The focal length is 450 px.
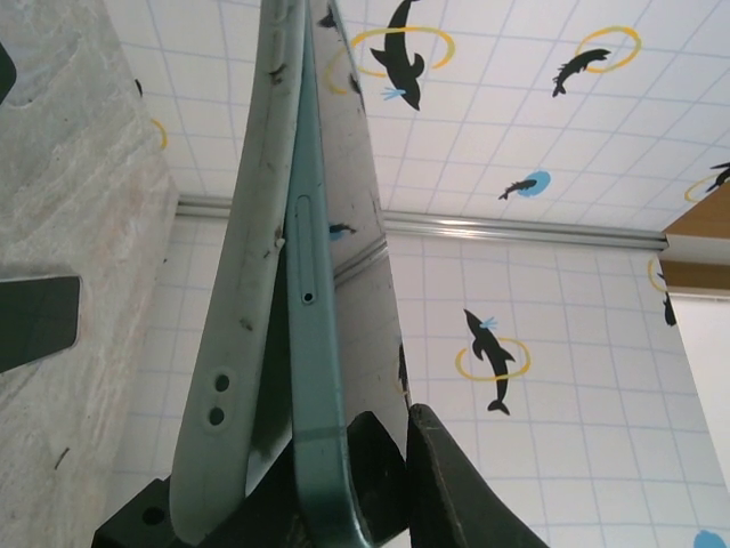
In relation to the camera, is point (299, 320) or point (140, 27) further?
point (140, 27)

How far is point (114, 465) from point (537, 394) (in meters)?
0.65

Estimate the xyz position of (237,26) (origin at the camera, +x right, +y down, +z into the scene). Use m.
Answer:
(-0.148, -0.292, 0.520)

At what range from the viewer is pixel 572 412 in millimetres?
752

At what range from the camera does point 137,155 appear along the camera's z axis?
22.78 inches

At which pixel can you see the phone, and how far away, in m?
(324, 343), 0.078 m

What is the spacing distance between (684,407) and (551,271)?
12.82 inches

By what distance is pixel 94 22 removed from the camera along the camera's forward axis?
45.2cm

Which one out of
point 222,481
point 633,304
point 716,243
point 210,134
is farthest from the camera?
point 716,243

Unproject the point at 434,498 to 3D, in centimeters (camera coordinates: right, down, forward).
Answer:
(1.2, 3.7, 7.3)

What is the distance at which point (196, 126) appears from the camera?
659 mm

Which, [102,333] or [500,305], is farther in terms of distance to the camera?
[500,305]

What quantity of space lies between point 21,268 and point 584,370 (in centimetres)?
81.4

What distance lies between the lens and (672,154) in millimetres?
706

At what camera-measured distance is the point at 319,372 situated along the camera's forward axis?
76mm

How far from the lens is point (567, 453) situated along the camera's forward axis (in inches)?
28.39

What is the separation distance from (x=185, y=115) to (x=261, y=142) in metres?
0.63

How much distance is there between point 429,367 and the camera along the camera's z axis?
757 mm
